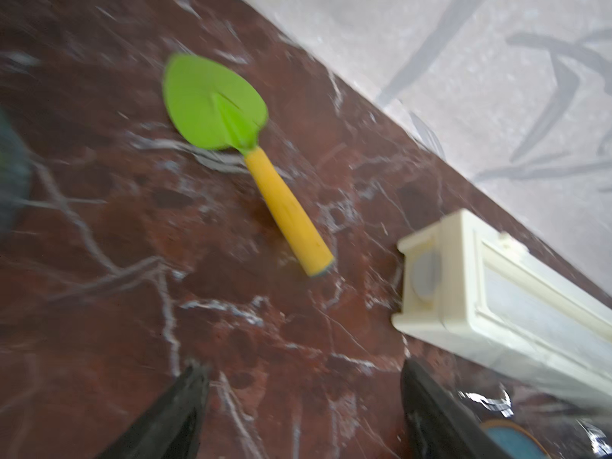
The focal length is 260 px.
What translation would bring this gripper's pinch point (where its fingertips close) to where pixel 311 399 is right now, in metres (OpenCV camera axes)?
(0.005, 0.064, 0.089)

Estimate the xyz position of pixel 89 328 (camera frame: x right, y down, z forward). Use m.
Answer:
(-0.120, 0.051, 0.141)

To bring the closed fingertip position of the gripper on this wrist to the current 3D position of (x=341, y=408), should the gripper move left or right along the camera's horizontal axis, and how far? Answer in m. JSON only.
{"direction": "right", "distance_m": 0.027}

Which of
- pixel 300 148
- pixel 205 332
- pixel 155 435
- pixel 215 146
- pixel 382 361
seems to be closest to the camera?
pixel 155 435

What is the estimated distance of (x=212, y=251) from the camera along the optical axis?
18.4cm

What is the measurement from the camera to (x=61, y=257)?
14.5 centimetres

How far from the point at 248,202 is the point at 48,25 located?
0.182 metres

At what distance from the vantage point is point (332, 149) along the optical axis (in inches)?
10.79

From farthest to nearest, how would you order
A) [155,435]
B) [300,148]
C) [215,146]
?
[300,148] → [215,146] → [155,435]

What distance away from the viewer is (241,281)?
0.187 metres

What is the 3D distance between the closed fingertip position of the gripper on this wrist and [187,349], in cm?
9.9

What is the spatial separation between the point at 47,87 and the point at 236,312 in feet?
0.619

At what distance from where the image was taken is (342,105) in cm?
30.5

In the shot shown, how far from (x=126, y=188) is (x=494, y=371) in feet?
1.273

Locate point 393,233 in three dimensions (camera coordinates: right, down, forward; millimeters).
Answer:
(94, 4, 278)

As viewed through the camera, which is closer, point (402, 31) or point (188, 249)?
point (188, 249)

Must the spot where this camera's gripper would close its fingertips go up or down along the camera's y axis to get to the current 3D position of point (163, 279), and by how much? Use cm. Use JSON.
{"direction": "up", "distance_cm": 2.0}

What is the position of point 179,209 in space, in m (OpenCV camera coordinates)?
(-0.090, -0.013, 0.182)

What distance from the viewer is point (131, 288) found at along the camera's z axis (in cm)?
15.5

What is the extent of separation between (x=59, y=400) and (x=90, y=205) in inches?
3.92

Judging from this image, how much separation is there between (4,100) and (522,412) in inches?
20.25

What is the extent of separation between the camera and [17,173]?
0.142 metres

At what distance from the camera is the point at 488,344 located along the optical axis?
0.193 m

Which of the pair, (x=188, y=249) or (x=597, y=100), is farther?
(x=597, y=100)

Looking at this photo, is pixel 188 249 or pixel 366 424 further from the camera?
pixel 366 424

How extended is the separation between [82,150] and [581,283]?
717mm

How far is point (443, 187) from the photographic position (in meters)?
0.352
